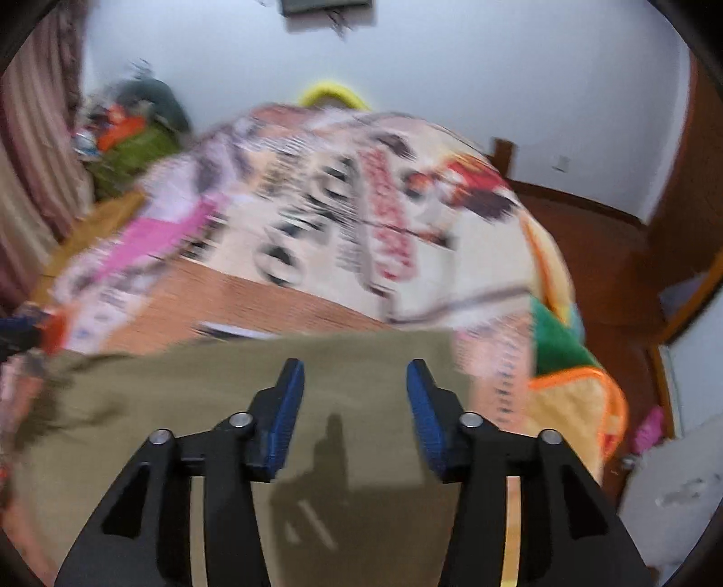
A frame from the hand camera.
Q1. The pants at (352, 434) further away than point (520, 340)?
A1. no

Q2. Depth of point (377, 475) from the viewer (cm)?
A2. ~15 cm

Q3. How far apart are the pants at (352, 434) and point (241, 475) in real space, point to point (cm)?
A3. ~12 cm

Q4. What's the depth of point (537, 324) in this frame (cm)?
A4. ~21 cm

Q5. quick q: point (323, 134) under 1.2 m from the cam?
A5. yes

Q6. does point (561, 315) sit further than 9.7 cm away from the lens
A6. yes

